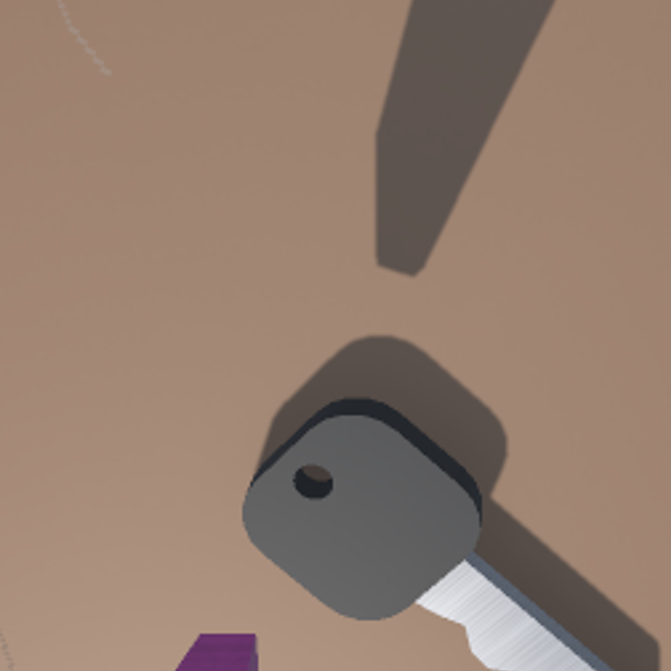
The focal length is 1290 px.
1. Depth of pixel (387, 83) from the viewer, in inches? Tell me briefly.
Looking through the camera, pixel (387, 83) is about 4.5 inches away.
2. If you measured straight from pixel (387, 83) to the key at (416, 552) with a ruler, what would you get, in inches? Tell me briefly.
The actual distance between pixel (387, 83) and the key at (416, 552) is close to 1.9 inches.
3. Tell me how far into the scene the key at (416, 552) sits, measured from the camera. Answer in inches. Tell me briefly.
The key at (416, 552) lies at roughly 5.1 inches from the camera.
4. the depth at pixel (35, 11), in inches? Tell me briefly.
The range from the camera to pixel (35, 11) is 4.6 inches.
